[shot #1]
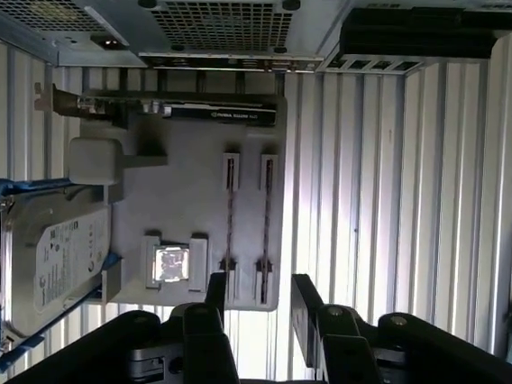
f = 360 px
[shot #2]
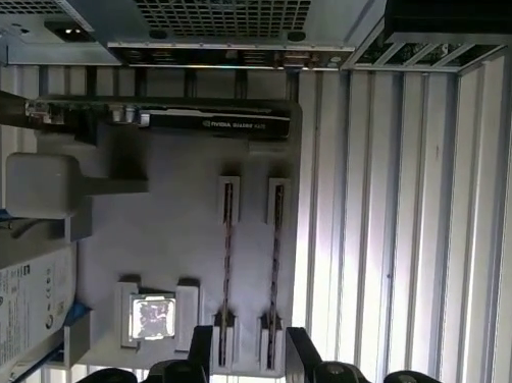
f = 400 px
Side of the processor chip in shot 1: left.
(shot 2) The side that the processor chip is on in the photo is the left.
